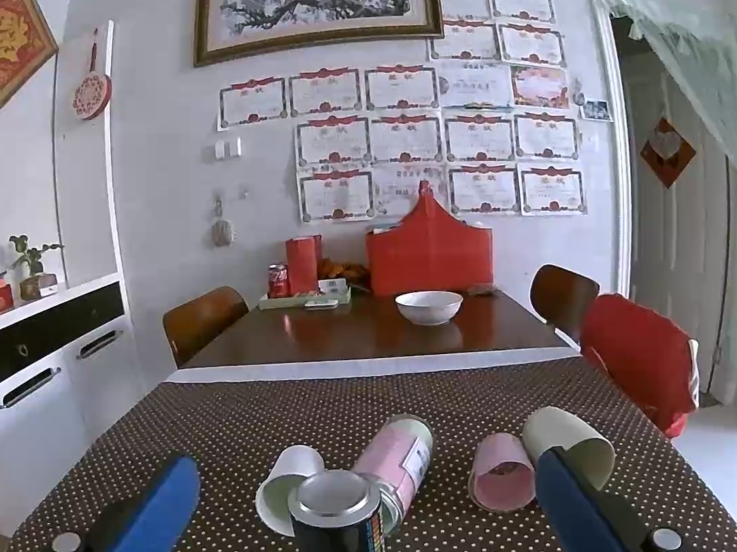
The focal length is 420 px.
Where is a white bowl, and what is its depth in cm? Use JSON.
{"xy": [437, 313], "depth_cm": 99.0}
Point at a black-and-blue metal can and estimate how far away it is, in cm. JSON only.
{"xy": [335, 515], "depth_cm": 25.5}
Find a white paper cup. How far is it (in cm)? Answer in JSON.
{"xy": [551, 426], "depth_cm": 40.2}
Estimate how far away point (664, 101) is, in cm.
164.5
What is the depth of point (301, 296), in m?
1.362
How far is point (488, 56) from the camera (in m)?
1.274
